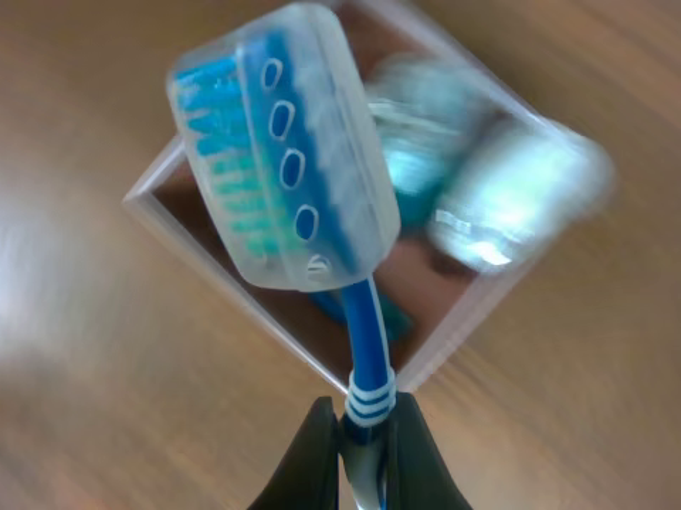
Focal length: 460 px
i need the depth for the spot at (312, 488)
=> About 0.061 metres.
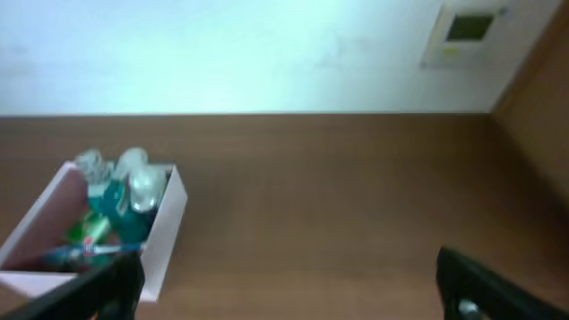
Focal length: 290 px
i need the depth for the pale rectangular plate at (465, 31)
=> About 0.613 metres.
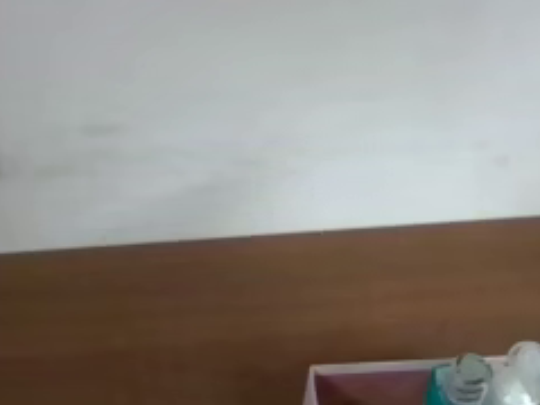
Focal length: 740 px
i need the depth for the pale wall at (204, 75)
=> About 0.740 metres.
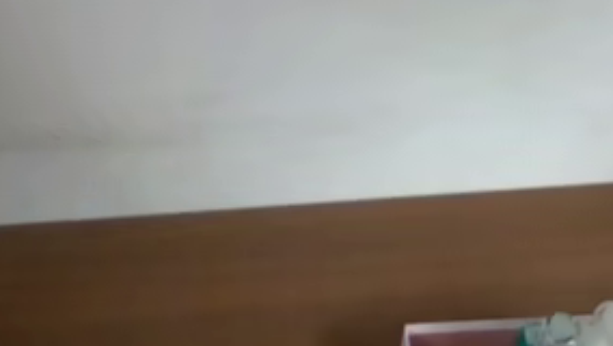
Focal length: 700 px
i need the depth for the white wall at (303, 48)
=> About 0.742 metres.
